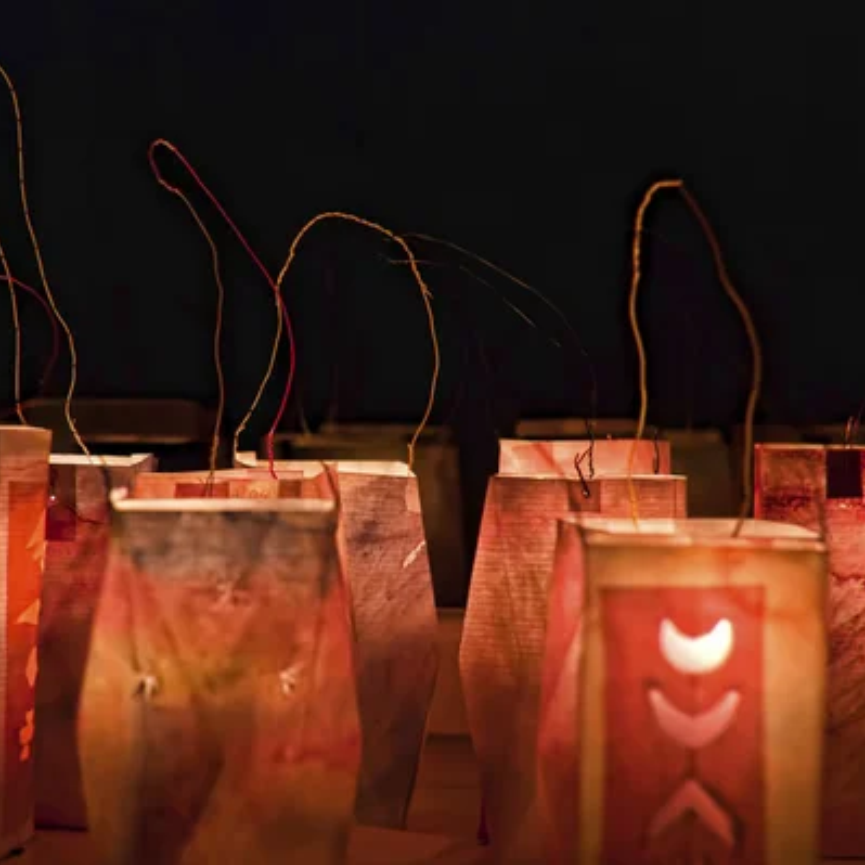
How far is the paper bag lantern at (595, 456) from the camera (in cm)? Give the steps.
Edge pixels: (498, 458), (669, 458)
Actual span ≈ 31.6 cm
Span in the image = 669 − 498 = 171 px
Focal length ≈ 1470 px
Distance from the camera = focal length × actual span ÷ span in the image = 1470 × 31.6 ÷ 171 = 271.6 cm
